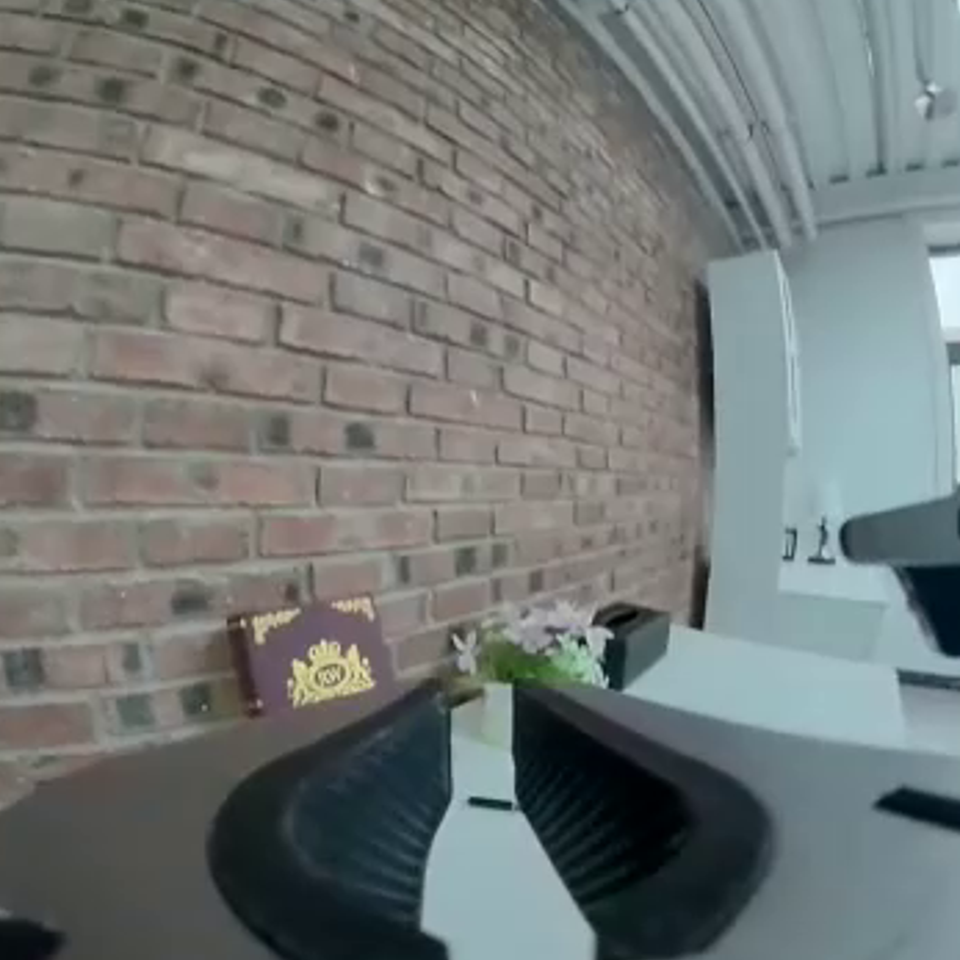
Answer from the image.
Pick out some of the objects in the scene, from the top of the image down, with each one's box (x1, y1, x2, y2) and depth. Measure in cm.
- white cabinet: [705, 252, 800, 642]; 124.6 cm
- white cabinet: [769, 562, 891, 661]; 104.2 cm
- purple book with gold design: [230, 598, 398, 714]; 38.5 cm
- potted flower plant: [451, 600, 611, 747]; 51.4 cm
- black box: [595, 603, 670, 689]; 67.2 cm

